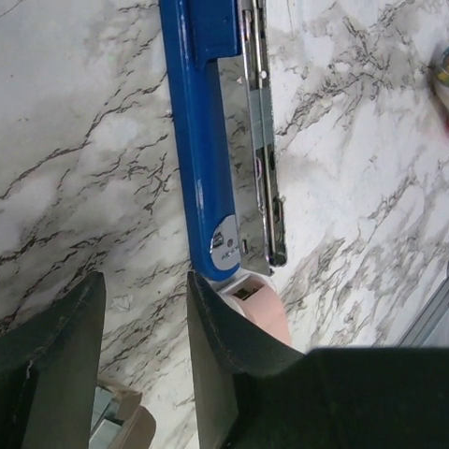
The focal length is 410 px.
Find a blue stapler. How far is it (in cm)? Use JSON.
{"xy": [214, 28], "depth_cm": 15.4}
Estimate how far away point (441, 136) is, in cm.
41.6
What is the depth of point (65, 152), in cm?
14.2
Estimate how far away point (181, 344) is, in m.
0.209
